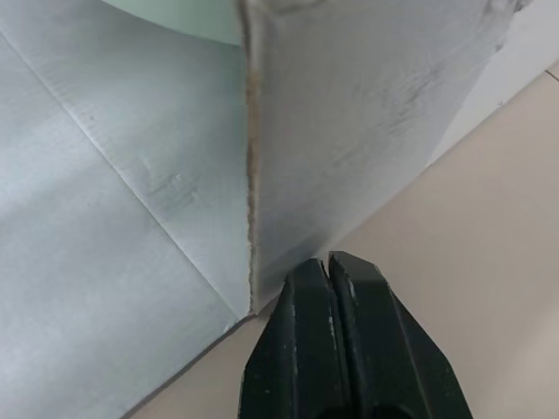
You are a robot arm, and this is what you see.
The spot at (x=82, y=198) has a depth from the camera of 5 inches.
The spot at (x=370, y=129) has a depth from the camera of 3 inches.
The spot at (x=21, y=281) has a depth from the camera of 4 inches.
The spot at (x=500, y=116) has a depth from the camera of 6 inches.
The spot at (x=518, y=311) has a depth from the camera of 5 inches.
